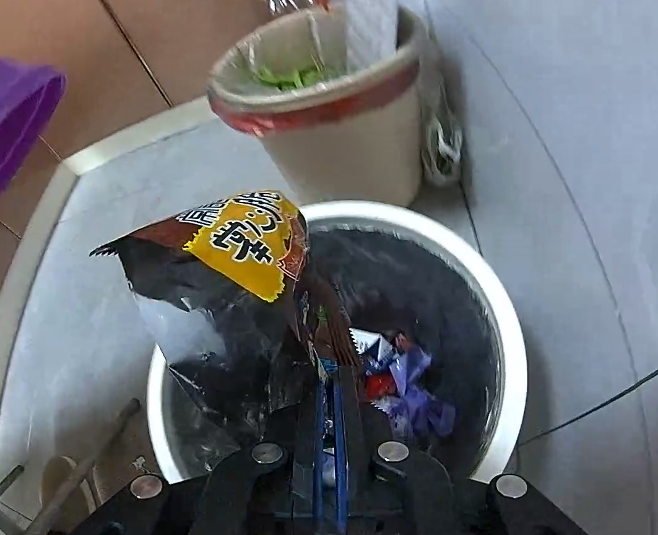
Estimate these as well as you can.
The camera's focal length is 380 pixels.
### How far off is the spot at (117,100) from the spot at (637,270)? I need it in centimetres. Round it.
105 cm.

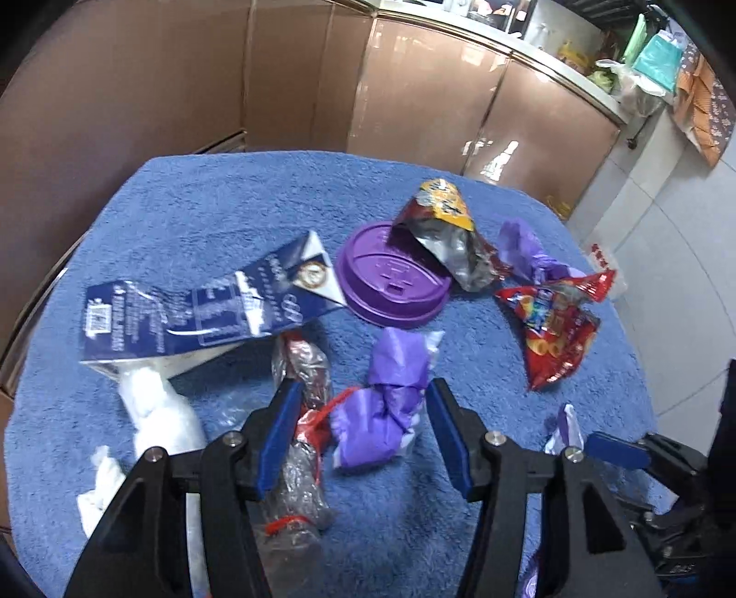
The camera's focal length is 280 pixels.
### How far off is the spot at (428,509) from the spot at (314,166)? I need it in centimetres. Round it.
31 cm.

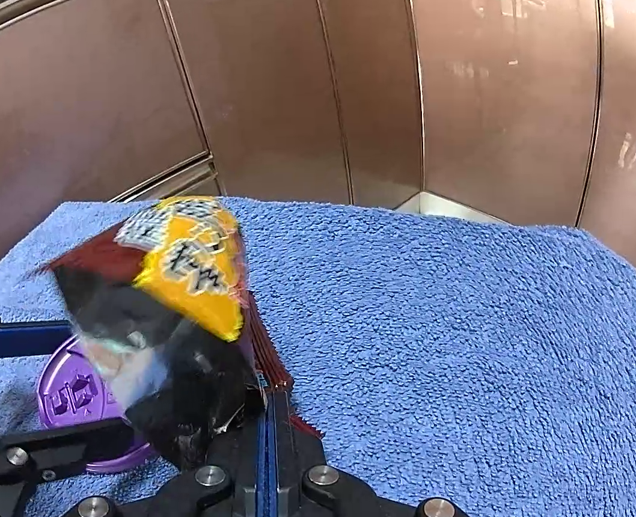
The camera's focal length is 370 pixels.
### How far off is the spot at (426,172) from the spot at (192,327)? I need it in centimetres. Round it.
101 cm.

